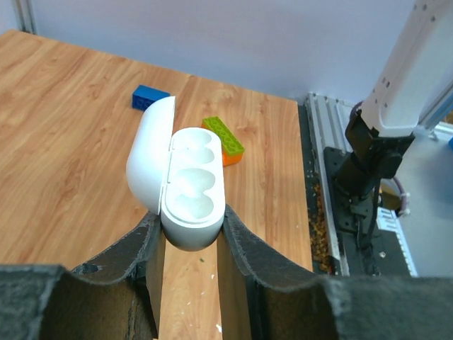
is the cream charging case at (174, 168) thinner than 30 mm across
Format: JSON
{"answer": false}
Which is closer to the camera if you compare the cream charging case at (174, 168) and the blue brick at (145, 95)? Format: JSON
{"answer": "cream charging case"}
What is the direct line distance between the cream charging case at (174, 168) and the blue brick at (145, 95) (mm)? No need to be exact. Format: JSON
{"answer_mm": 490}
